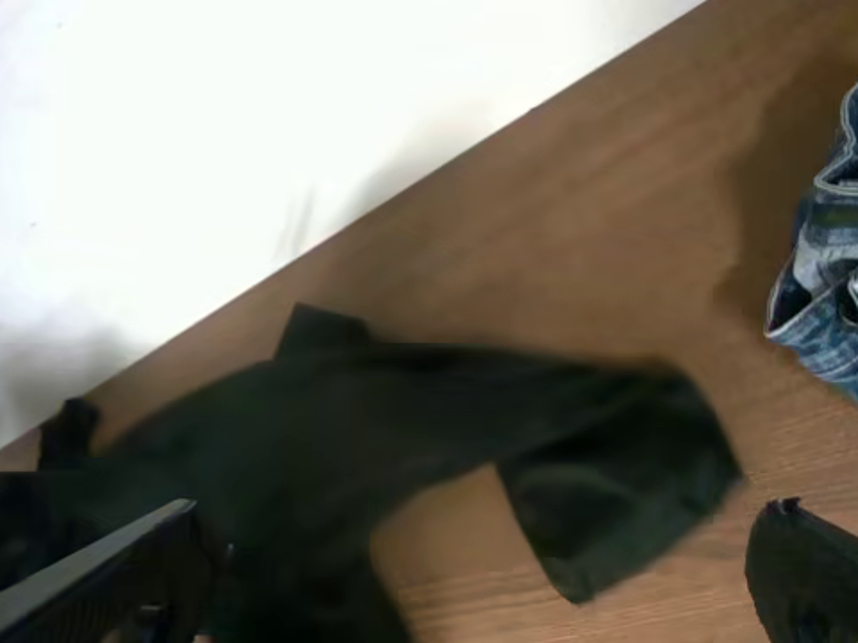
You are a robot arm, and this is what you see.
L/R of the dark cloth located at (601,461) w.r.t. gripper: right
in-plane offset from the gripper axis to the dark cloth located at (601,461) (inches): right by 3 / down by 8
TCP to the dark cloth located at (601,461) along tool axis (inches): 11
